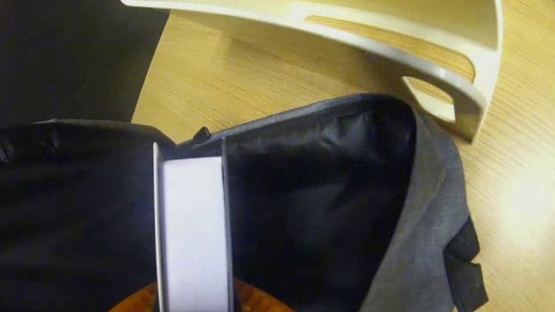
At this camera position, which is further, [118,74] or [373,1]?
[118,74]

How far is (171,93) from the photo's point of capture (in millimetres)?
463

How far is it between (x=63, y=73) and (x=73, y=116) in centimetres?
9.9

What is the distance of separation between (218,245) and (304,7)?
282 mm

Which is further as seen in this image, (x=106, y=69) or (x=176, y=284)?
(x=106, y=69)

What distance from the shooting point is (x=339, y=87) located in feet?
0.904

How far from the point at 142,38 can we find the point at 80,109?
0.205 meters

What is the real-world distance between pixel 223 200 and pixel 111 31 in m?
0.484

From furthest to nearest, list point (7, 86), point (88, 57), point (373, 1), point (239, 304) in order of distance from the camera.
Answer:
1. point (88, 57)
2. point (7, 86)
3. point (373, 1)
4. point (239, 304)

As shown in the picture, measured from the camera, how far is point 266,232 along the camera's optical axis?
0.238m

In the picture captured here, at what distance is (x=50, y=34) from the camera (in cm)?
31.8

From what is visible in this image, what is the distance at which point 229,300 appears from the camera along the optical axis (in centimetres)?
11.4

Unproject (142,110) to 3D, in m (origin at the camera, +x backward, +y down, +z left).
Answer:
(-0.514, -0.107, 0.266)

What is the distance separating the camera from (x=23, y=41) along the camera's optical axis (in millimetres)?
282

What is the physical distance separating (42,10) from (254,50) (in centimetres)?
36.1

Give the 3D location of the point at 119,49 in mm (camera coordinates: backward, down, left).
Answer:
(-446, -240, 283)

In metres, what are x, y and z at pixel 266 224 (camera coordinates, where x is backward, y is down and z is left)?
(-0.239, 0.066, 0.007)

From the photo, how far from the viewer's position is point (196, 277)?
118 mm

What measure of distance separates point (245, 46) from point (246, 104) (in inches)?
3.71

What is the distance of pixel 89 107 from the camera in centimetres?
44.5

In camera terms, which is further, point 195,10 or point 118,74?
point 118,74

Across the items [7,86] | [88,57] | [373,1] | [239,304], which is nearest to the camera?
[239,304]

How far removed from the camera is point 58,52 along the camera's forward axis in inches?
13.64
